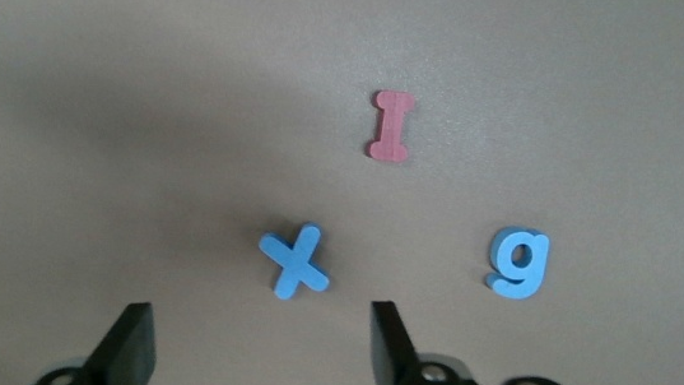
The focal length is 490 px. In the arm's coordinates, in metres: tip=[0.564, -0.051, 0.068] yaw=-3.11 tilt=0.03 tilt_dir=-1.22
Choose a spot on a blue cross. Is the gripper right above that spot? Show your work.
Blue cross: pixel (293, 259)
Going straight down, the gripper lands at: (271, 257)
Gap right in the image ≈ 0.011 m
Gap up in the image ≈ -0.001 m
Image right, in the arm's axes = (cos(yaw), sin(yaw)) = (cos(-3.11), sin(-3.11)) = (-1.000, -0.032)
Image up, in the arm's axes = (-sin(yaw), cos(yaw)) = (0.032, -1.000)
Move = gap right × image right + gap up × image up = 0.011 × (-1.000, -0.032) + (-0.001) × (0.032, -1.000) = (-0.011, 0.001) m
Goal = tip + move = (0.564, -0.051) + (-0.011, 0.001) = (0.553, -0.050) m
Length of the move = √((-0.011)² + 0.001²) = 0.011 m
Lined up (within 0.02 m)? 0.011 < 0.02, so yes
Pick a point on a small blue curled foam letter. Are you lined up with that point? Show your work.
Small blue curled foam letter: pixel (519, 277)
Going straight down, the gripper lands at: (271, 257)
Gap right in the image ≈ 0.116 m
Gap up in the image ≈ -0.012 m
Image right, in the arm's axes = (cos(yaw), sin(yaw)) = (cos(-3.11), sin(-3.11)) = (-1.000, -0.032)
Image up, in the arm's axes = (-sin(yaw), cos(yaw)) = (0.032, -1.000)
Move = gap right × image right + gap up × image up = 0.116 × (-1.000, -0.032) + (-0.012) × (0.032, -1.000) = (-0.116, 0.008) m
Goal = tip + move = (0.564, -0.051) + (-0.116, 0.008) = (0.448, -0.043) m
Length of the move = √((-0.116)² + 0.008²) = 0.116 m
Lined up (within 0.02 m)? 0.116 ≥ 0.02, so no
